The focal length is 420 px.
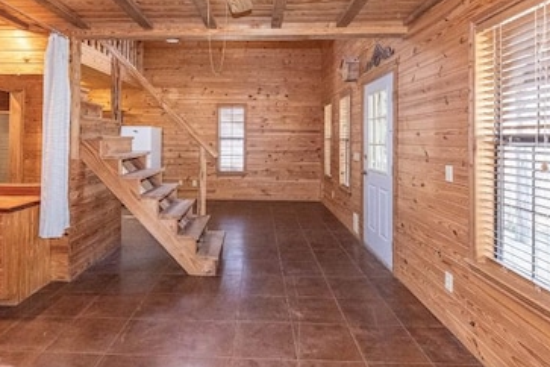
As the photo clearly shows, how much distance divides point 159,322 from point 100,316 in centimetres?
48

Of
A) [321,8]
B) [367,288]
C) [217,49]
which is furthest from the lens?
[217,49]

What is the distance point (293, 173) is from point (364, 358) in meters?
6.41

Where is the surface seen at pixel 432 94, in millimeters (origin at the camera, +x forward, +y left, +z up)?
(3433, -1203, 715)

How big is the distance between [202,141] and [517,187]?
10.9 ft

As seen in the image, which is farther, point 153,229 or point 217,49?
point 217,49

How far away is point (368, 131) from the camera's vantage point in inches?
210

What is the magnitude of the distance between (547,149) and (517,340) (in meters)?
1.01

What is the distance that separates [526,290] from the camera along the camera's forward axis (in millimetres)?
2366

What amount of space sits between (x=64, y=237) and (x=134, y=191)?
2.56 feet

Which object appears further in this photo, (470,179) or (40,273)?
(40,273)

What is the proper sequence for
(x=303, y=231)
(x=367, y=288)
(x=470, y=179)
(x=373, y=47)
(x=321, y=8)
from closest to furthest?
(x=470, y=179), (x=321, y=8), (x=367, y=288), (x=373, y=47), (x=303, y=231)

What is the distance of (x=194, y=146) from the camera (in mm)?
8986

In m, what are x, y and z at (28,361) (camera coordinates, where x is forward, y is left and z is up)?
(2.44, 1.51, -1.08)

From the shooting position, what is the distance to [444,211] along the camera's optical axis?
3.27 metres

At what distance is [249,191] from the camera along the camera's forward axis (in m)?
9.05

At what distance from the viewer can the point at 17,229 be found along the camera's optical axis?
3204 millimetres

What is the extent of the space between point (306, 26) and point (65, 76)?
225 centimetres

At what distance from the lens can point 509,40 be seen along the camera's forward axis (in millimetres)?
2482

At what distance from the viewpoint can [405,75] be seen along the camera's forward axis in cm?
401

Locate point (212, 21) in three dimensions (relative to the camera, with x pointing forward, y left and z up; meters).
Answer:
(3.57, 0.57, 1.45)

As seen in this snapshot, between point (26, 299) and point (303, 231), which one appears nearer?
point (26, 299)

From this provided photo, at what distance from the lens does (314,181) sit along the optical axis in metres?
9.11
